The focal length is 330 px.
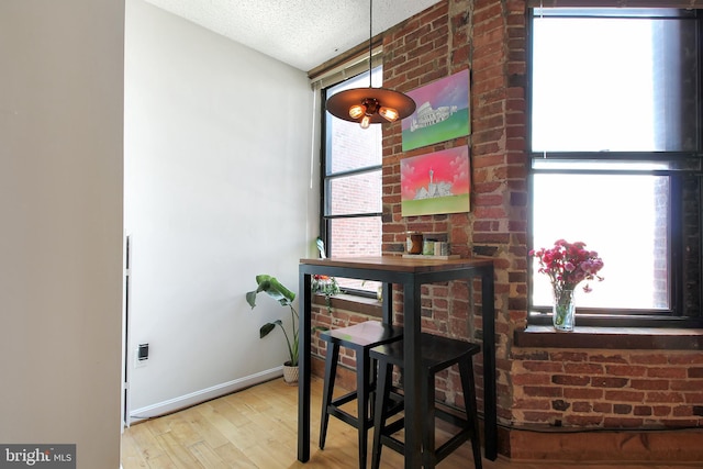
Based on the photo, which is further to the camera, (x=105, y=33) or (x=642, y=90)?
(x=642, y=90)

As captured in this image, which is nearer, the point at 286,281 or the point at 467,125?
the point at 467,125

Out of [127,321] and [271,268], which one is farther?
[271,268]

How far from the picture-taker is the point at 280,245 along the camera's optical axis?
305 centimetres

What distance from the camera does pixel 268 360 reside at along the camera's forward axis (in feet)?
9.55

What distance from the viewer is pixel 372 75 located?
284 centimetres

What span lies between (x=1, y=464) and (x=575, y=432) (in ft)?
8.46

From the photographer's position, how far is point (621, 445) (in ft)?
5.91

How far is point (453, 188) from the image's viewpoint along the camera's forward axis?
2152mm

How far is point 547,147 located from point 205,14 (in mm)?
2527

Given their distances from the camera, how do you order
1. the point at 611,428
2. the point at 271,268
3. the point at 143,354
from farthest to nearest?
the point at 271,268, the point at 143,354, the point at 611,428

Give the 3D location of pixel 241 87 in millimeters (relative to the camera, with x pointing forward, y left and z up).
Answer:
(2781, 924, 1232)

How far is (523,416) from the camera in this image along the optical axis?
185cm

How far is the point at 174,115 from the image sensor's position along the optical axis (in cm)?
240

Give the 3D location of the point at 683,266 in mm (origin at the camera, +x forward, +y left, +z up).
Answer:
(1912, -1911, -183)

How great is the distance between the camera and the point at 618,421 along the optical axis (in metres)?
1.81

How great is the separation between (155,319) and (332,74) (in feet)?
8.26

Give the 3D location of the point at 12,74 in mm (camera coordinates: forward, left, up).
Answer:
(1239, 1263, 598)

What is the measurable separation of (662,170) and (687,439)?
4.86 ft

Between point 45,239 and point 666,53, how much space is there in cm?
334

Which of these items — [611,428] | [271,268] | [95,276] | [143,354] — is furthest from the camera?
[271,268]

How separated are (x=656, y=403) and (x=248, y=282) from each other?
9.06 ft

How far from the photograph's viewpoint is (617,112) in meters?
2.01
